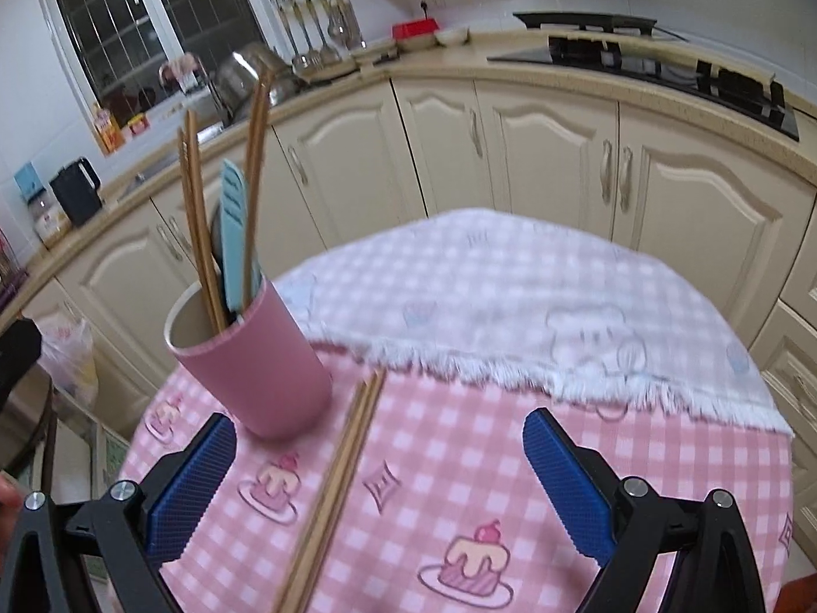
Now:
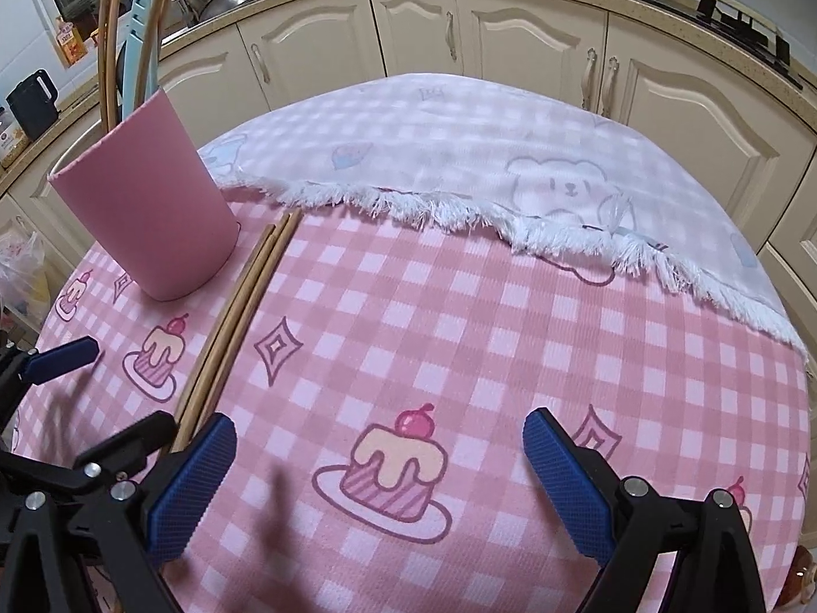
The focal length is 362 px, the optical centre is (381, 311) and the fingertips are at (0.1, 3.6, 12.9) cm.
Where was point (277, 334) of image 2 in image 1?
[380, 474]
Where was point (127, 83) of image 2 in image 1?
[229, 264]
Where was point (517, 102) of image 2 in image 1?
[551, 246]
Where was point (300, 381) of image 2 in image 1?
[403, 509]
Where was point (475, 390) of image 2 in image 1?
[528, 508]
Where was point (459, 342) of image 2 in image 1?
[516, 476]
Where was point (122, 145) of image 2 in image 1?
[246, 335]
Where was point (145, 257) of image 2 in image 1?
[258, 411]
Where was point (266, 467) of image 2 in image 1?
[382, 570]
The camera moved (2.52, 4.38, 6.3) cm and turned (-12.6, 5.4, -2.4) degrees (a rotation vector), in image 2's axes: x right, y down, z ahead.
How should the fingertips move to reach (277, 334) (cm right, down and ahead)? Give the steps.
Same point in image 1: (380, 474)
Lens distortion: small
Without the rotation = (380, 474) rotated by (12.6, -5.4, 2.4) degrees = (342, 385)
Parallax in x = 342 - 277 = 65 px
Pixels from centre = 342 - 381 = -39 px
Depth = (focal length · move right - pixels from centre · move ahead) / parallax = (362 · 2.52 - (-39) · 6.3) / 65 = (912.24 - (-245.7)) / 65 = 1157.94 / 65 = 17.8 cm
Right of the camera ≈ -5.3 cm
Down from the camera ≈ 1.1 cm
From the fingertips = (right, down, depth) - fingertips = (-5.3, 1.1, 17.8) - (0.1, 3.6, 12.9) = (-5.4, -2.5, 4.9) cm
If I closed now, would that point be between the fingertips? no
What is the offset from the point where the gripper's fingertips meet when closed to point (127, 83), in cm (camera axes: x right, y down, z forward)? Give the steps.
Same point in image 1: (229, 264)
Lens distortion: too large to triangulate
Depth ≈ 13.2 cm
Right of the camera ≈ -14.1 cm
Down from the camera ≈ -12.7 cm
From the fingertips = (right, down, depth) - fingertips = (-14.1, -12.7, 13.2) - (0.1, 3.6, 12.9) = (-14.2, -16.3, 0.3) cm
If I closed now, would that point be between the fingertips? no
